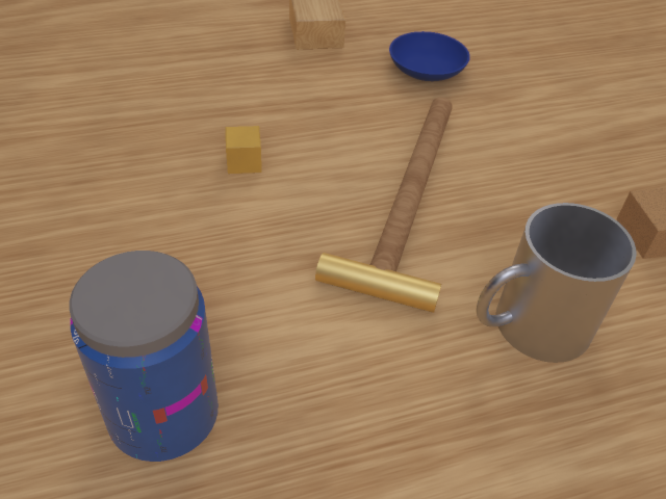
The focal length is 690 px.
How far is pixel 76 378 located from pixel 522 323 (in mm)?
365

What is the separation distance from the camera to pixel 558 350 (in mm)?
575

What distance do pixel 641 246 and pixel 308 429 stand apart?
379 millimetres

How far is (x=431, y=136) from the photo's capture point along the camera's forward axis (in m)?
0.754

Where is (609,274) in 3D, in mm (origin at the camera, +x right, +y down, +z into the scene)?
(230, 21, 576)

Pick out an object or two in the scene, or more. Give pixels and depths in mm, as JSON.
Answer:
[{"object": "mug", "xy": [555, 297], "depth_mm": 533}, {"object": "cube", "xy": [244, 150], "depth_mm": 713}, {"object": "jar", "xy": [146, 352], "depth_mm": 414}]

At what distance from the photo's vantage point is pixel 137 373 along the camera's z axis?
421mm

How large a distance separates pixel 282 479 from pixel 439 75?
53.5 cm

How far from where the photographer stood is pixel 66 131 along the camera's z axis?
77.1 centimetres

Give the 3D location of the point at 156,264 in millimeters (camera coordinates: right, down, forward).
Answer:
(-114, 10, 448)

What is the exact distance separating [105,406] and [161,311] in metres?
0.092

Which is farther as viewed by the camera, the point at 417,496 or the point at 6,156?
the point at 6,156

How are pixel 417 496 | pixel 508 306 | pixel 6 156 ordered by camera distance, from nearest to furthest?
pixel 417 496 < pixel 508 306 < pixel 6 156

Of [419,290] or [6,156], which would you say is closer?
[419,290]

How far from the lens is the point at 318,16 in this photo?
2.923 feet

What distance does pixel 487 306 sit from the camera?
21.71 inches

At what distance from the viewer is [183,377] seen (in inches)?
17.57

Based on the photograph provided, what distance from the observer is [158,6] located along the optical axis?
97.2 cm
